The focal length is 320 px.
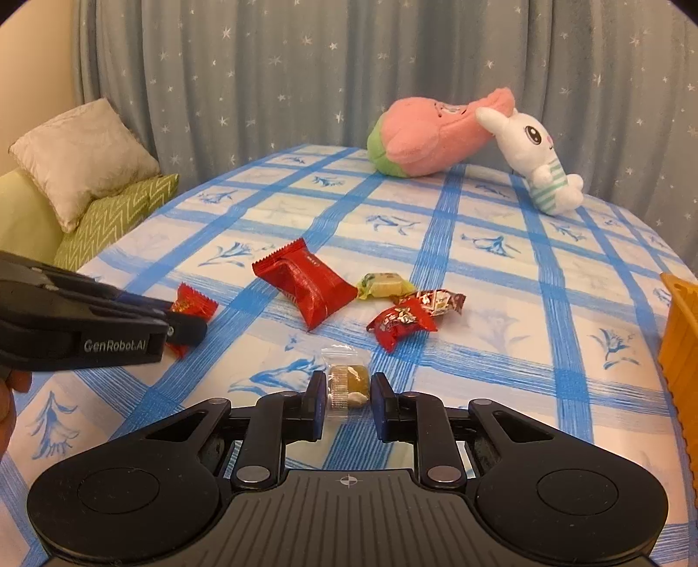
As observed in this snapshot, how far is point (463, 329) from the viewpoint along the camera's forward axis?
0.213m

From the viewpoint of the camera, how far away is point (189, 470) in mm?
54

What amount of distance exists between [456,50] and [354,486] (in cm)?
80.0

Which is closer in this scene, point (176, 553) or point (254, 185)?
point (176, 553)

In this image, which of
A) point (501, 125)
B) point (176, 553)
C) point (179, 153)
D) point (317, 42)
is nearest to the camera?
point (176, 553)

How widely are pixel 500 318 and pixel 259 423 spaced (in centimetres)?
19.8

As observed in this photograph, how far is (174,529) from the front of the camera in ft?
0.124

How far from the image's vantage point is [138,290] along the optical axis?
240mm

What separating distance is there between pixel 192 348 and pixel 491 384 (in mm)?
187

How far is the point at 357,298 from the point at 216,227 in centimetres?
19.4

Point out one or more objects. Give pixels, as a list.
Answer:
- clear-wrapped yellowish sweet [347,384]

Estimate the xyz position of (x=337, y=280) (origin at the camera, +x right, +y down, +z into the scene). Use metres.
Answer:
(-0.007, -0.014, 0.218)

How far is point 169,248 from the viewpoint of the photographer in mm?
296

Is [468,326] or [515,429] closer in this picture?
[515,429]

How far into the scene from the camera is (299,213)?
0.354m

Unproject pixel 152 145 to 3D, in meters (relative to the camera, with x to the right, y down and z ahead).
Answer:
(-0.656, -0.528, 0.866)

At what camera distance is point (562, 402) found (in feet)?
0.528

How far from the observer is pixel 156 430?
0.068 metres
